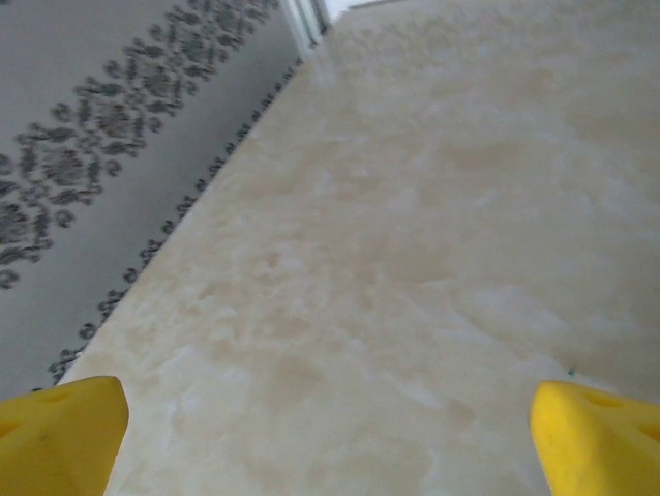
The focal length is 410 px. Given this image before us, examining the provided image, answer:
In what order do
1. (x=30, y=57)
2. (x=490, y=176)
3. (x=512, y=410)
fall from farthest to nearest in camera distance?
(x=30, y=57) > (x=490, y=176) > (x=512, y=410)

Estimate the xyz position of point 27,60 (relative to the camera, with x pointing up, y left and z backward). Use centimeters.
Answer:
(13.3, 21.4, -28.3)

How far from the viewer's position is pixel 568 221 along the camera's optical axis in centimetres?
20.9

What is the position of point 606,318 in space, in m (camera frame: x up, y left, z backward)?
(-0.030, -0.117, -0.172)

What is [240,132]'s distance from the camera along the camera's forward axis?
1.542 ft

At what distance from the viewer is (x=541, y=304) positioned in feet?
0.610

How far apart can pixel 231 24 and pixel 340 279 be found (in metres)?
0.349

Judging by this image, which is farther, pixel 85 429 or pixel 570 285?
pixel 570 285

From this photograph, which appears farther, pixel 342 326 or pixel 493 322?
pixel 342 326

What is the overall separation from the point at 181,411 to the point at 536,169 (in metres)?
0.241

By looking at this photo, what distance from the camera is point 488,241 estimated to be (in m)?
0.217

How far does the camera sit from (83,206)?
32.6 cm

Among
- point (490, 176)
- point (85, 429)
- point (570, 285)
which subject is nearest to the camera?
point (85, 429)

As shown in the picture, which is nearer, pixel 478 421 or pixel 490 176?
pixel 478 421

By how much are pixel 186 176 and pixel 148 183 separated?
45 millimetres

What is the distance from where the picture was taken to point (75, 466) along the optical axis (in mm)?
76

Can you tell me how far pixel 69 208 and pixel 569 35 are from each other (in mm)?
411

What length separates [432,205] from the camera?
24.8 cm

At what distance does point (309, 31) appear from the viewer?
0.531 meters

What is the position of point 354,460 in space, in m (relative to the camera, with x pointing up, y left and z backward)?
(-0.090, -0.010, -0.170)

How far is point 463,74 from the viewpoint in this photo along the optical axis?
0.326 meters

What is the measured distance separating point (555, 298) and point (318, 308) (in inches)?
4.63

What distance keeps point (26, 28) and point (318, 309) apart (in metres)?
0.284
